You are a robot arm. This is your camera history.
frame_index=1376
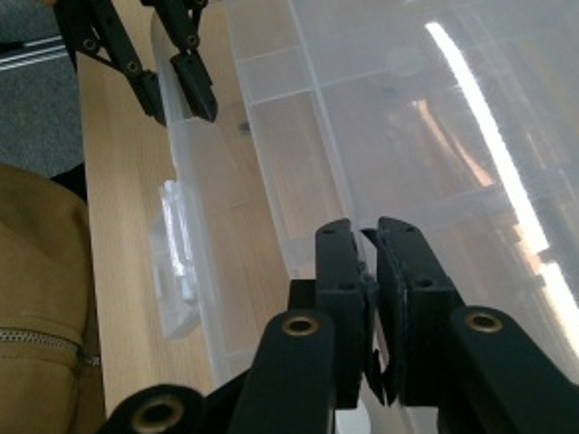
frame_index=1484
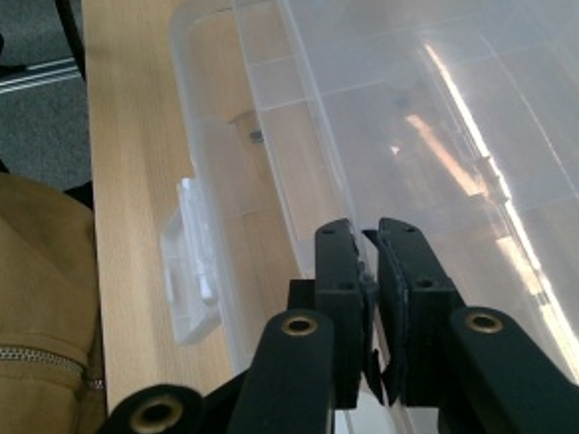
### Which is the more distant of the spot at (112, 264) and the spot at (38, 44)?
the spot at (38, 44)

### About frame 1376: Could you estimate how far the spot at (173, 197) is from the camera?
about 21.3 centimetres

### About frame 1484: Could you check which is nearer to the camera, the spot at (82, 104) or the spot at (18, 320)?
the spot at (18, 320)

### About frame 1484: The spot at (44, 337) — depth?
about 25.0 centimetres

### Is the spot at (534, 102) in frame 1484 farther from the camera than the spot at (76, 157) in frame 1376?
no

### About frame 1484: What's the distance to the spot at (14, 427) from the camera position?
about 22.1 centimetres

